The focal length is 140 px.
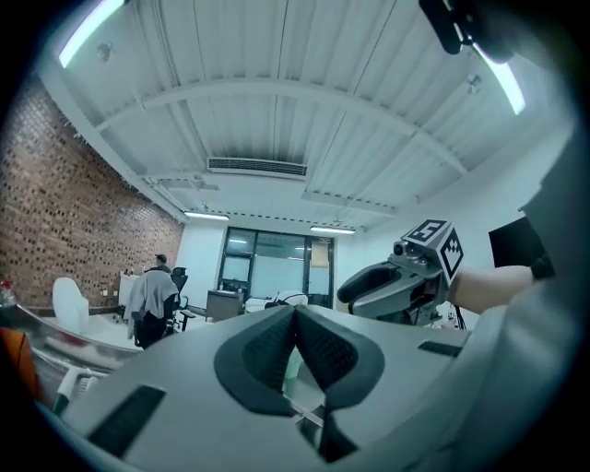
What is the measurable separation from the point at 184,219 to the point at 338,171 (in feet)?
17.940

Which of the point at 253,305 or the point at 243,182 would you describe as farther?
the point at 253,305

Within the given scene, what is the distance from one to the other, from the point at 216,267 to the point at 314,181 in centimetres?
446.9

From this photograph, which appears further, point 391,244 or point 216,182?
point 391,244

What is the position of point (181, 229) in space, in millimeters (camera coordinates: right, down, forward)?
(-4568, -165, 4510)

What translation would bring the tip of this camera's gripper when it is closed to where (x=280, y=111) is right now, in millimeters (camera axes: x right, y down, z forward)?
(-233, -1683, 1376)

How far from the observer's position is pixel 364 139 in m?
1.813

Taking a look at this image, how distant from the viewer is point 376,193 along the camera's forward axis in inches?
123.31

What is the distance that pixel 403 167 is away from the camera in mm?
2183

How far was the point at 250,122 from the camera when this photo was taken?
65.02 inches

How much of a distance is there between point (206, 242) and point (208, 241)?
0.131 meters

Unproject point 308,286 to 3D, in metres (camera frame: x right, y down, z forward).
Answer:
(0.411, 2.032, 5.099)

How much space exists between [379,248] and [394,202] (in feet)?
5.338

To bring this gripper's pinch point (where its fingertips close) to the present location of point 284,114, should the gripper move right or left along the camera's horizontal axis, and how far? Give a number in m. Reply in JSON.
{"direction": "left", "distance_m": 0.188}

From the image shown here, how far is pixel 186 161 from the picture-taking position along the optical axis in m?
2.275

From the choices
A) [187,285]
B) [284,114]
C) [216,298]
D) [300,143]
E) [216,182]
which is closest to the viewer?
[284,114]

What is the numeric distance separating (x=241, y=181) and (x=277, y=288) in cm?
403.1

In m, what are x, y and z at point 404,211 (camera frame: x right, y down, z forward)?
(3.079, -0.629, 3.413)

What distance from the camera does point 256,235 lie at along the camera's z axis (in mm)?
5305

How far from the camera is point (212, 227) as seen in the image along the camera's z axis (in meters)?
4.931

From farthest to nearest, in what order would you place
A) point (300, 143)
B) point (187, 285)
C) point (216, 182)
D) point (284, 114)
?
point (187, 285) → point (216, 182) → point (300, 143) → point (284, 114)

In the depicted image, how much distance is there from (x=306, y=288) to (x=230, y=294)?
274.4cm

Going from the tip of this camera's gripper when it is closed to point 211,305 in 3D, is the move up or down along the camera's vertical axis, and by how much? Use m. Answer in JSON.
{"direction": "down", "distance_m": 2.036}

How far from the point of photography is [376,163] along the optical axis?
226.4 centimetres

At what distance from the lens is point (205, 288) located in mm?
4326

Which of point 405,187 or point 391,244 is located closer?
point 405,187

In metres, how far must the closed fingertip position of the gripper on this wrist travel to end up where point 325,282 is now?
5.567
